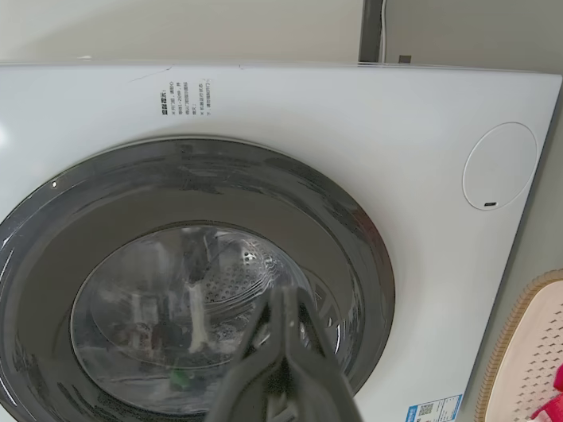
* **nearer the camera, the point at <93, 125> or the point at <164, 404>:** The point at <93, 125>
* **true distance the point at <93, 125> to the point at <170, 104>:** 2.7 inches
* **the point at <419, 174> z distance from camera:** 18.2 inches
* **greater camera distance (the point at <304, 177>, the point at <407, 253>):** The point at <407, 253>
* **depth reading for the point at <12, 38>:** 28.0 inches
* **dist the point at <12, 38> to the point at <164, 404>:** 26.6 inches
